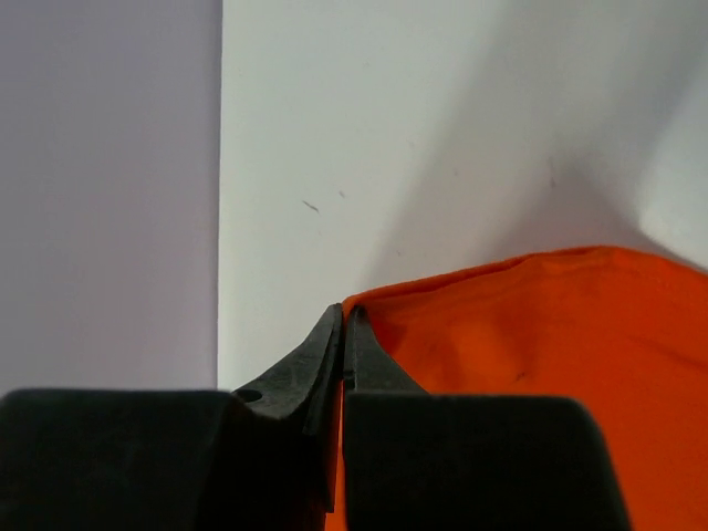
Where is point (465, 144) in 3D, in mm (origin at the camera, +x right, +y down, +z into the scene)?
(65, -76, 277)

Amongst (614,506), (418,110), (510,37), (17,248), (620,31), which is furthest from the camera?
(17,248)

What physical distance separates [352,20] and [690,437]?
12.91 inches

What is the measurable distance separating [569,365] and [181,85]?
0.44m

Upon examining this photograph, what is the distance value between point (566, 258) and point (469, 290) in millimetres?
55

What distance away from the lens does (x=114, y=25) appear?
1.250 ft

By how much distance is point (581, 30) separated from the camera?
0.21 meters

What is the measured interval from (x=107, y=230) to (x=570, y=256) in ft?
1.50

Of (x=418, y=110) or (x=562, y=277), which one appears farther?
(x=418, y=110)

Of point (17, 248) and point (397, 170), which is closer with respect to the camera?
point (397, 170)

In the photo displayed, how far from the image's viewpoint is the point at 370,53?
12.15 inches

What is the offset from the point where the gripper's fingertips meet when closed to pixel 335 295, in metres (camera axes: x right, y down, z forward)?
(-0.021, 0.013, 0.268)

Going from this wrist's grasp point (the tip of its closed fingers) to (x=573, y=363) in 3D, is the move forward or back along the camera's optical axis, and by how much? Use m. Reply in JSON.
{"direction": "forward", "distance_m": 0.087}

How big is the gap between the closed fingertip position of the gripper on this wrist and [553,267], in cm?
14.0

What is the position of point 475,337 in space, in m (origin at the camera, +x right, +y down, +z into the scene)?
(0.064, 0.043, 0.248)

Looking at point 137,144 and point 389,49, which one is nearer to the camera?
point 389,49

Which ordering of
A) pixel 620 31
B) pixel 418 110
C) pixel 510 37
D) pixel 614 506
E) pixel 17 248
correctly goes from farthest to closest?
pixel 17 248 → pixel 418 110 → pixel 510 37 → pixel 620 31 → pixel 614 506

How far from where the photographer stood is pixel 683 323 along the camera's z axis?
0.683 feet

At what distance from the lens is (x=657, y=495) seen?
226 mm

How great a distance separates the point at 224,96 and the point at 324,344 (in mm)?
427

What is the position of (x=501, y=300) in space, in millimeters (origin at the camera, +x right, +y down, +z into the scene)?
(78, 21, 245)

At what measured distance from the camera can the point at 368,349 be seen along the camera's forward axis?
4.05 inches

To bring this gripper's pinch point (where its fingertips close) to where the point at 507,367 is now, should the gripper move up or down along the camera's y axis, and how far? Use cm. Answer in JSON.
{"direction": "down", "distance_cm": 4.2}

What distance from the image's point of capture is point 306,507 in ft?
0.22

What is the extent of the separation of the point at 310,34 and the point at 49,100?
237 mm

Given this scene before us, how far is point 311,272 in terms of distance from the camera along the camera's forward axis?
1.429 feet

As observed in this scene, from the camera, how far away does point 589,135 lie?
0.23 meters
